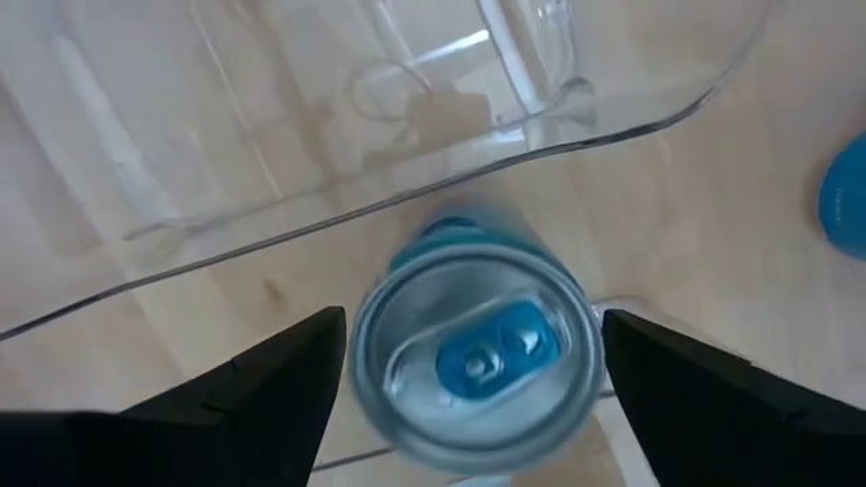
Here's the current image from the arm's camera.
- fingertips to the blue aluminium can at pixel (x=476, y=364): 22 millimeters.
